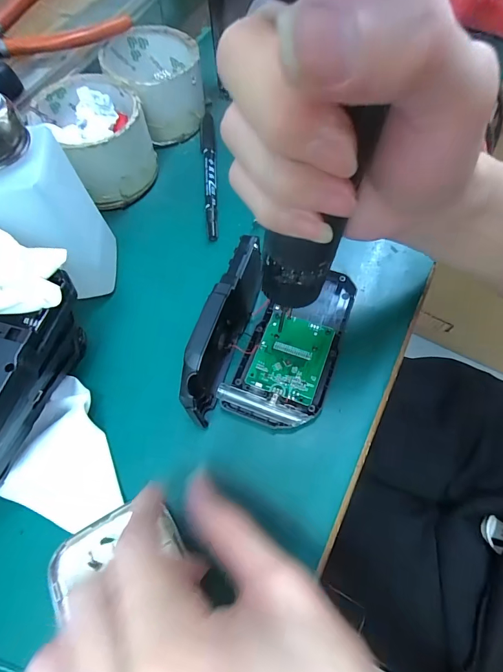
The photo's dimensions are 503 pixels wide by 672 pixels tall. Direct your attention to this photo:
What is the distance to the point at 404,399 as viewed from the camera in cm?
34.7

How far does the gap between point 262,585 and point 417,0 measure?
6.90 inches

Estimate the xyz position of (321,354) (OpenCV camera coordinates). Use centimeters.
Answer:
(4.5, 1.2, 23.9)

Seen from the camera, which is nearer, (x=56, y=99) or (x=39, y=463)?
(x=39, y=463)

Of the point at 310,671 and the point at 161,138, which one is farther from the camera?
the point at 161,138

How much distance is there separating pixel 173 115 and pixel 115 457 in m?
0.28

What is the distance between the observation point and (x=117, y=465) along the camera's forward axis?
0.23 m

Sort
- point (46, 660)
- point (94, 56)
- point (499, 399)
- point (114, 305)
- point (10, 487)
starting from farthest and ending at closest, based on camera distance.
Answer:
1. point (499, 399)
2. point (94, 56)
3. point (114, 305)
4. point (10, 487)
5. point (46, 660)

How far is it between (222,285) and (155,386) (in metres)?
0.09

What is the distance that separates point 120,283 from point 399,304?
8.40 inches

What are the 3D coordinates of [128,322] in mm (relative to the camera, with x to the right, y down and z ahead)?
(-89, -10, 270)

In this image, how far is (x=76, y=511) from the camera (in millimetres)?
215

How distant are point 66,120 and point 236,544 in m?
0.33

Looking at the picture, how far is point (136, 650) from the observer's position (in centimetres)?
10.4

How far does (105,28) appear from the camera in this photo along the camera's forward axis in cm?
29.6

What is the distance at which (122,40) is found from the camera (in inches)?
12.60

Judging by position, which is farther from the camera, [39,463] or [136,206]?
[136,206]

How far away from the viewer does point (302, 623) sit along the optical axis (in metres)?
0.13

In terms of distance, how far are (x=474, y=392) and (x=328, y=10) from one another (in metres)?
0.36

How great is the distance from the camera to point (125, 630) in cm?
11.3

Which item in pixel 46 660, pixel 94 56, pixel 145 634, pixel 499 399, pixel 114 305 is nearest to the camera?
pixel 145 634

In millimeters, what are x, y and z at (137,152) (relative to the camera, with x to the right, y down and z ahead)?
(-87, -140, 284)

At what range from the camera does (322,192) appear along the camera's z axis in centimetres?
12.5
